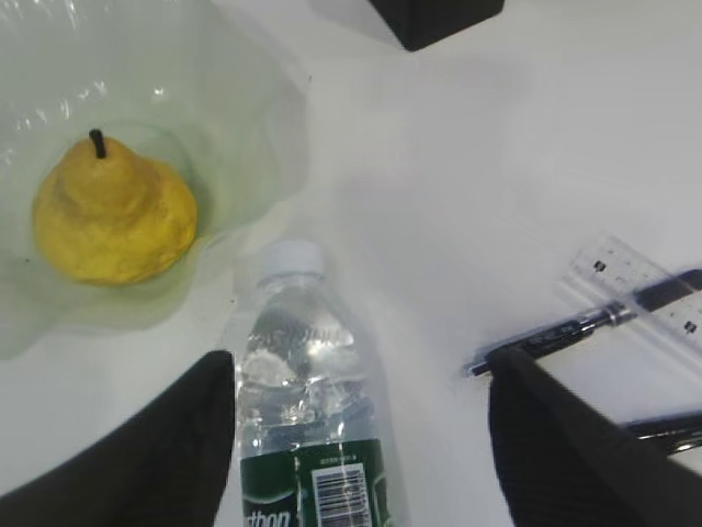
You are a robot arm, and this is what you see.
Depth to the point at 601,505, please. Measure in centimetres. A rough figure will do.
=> 7 cm
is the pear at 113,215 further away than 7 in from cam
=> Yes
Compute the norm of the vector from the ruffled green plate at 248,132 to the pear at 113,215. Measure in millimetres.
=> 92 mm
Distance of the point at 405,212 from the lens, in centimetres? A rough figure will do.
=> 31 cm
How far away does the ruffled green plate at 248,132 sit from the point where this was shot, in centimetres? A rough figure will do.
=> 30 cm
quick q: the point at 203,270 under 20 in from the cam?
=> Yes
